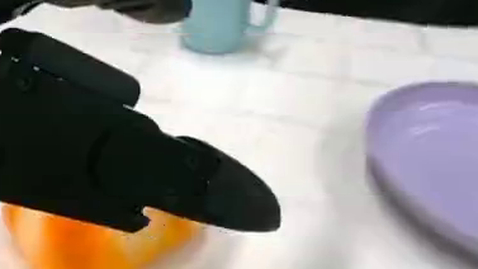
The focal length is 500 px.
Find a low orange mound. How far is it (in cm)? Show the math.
Location: (62, 248)
Edges: (14, 242), (175, 247)
Size in pixels = √((175 - 14)² + (247 - 242)²) = 161 px
Real size ≈ 8.0 cm
Distance = focal length × real size / size in pixels = 500 × 8.0 / 161 = 24.8 cm
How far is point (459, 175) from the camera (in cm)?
34.2
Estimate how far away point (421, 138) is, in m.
0.37
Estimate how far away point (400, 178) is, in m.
0.32
